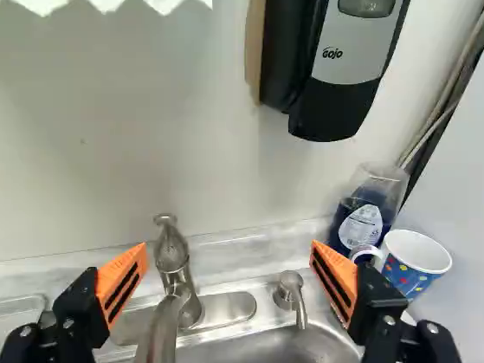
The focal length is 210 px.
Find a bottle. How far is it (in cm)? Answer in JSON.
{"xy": [370, 204], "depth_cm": 34.3}
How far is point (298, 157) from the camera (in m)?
0.352
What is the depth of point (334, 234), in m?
0.414
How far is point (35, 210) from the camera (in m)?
0.313
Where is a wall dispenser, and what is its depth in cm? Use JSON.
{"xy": [332, 34], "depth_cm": 17.6}
